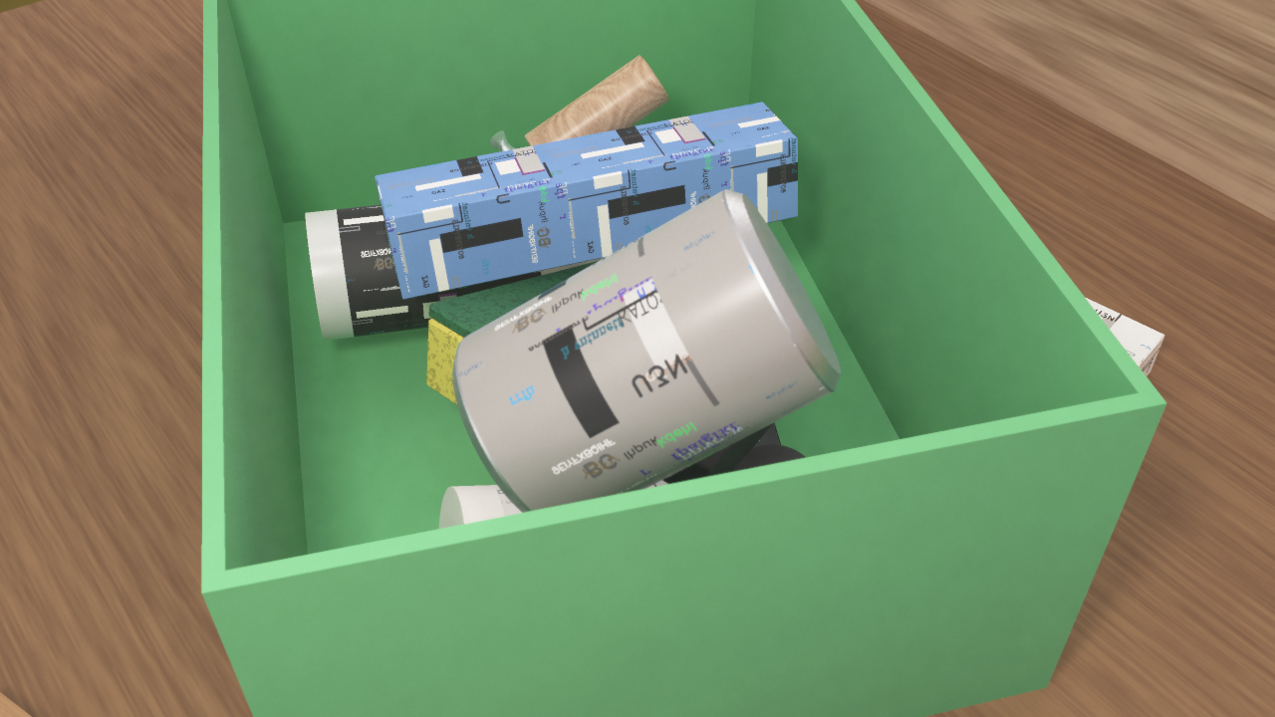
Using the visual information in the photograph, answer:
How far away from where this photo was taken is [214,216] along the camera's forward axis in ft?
1.542

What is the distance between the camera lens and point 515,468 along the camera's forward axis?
0.389 meters

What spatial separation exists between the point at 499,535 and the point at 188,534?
0.273m

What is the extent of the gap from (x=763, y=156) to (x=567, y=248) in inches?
3.82

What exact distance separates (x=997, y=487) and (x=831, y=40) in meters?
0.285

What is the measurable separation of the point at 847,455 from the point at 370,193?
1.443 ft

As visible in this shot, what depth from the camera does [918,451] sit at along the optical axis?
0.384 metres

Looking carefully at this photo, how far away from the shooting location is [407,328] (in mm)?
624

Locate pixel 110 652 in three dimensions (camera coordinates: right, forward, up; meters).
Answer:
(-0.225, 0.529, -0.125)

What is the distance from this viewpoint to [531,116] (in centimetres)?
73.0

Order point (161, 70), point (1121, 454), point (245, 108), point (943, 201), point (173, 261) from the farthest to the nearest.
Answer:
point (161, 70) → point (173, 261) → point (245, 108) → point (943, 201) → point (1121, 454)

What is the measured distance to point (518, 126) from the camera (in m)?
0.733

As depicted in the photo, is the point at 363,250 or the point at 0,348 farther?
the point at 0,348

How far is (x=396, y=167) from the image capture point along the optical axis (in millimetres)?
731

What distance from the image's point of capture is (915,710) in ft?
1.644

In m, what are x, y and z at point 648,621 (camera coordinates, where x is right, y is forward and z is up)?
(0.004, 0.411, -0.087)

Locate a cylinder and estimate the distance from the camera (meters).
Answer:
[606,106], 0.606 meters

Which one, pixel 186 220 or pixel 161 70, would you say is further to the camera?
pixel 161 70
